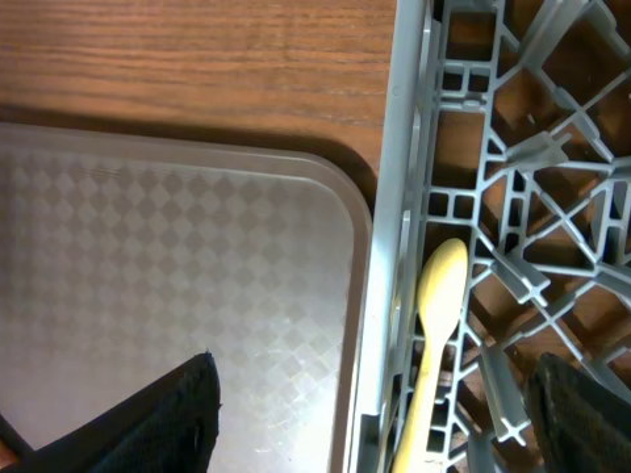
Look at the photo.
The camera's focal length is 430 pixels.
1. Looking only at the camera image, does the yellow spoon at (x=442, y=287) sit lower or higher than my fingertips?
Higher.
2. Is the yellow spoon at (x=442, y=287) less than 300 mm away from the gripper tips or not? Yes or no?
Yes.
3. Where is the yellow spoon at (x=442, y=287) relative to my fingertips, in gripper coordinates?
Right by 36 mm, down by 42 mm, forward by 113 mm.
